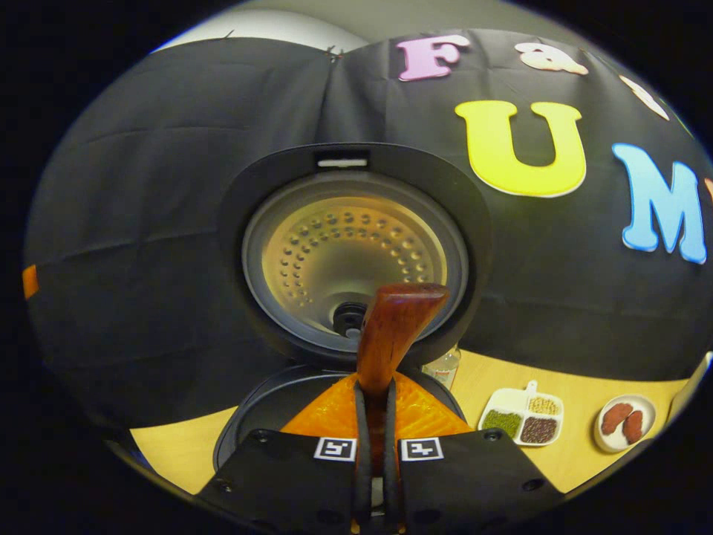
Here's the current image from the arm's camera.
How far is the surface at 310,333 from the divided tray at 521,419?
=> About 15.5 in.
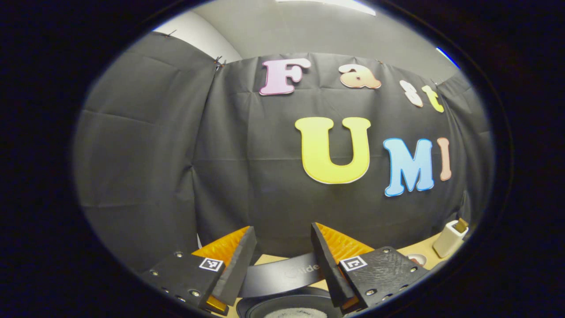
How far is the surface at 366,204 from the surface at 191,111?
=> About 41.0 in.
